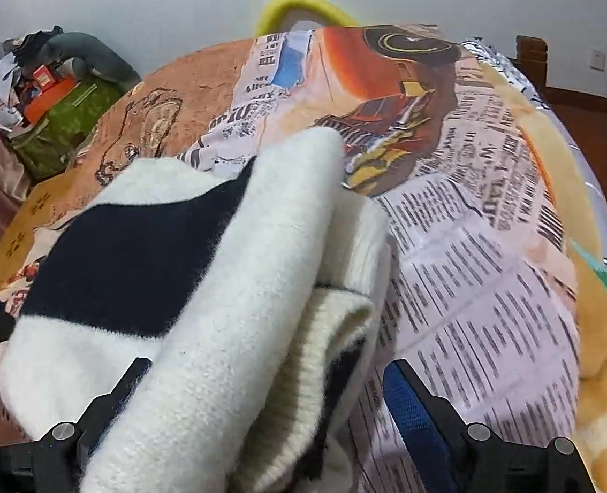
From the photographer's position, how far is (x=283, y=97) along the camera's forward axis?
14.92 inches

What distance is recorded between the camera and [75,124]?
1171 mm

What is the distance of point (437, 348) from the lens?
135 millimetres

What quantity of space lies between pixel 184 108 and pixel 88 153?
1.017ft

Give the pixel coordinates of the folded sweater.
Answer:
(194,322)

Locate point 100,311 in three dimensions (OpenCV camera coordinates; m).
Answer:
(-0.100, 0.030, 0.139)

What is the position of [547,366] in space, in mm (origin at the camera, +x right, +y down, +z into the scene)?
(104, 46, 104)

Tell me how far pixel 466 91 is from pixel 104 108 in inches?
63.63

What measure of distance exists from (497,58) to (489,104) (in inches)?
10.14

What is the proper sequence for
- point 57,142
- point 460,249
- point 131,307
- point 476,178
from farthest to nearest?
point 57,142 > point 476,178 > point 460,249 > point 131,307

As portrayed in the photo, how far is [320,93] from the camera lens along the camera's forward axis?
1.347 feet

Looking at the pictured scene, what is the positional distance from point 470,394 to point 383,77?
0.382 meters

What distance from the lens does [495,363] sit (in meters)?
0.115

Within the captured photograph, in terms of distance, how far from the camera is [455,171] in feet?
0.685

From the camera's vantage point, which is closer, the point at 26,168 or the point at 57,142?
the point at 57,142

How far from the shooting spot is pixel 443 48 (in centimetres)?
37.6

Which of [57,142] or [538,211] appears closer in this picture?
[538,211]

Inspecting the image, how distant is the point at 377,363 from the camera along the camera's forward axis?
144 mm
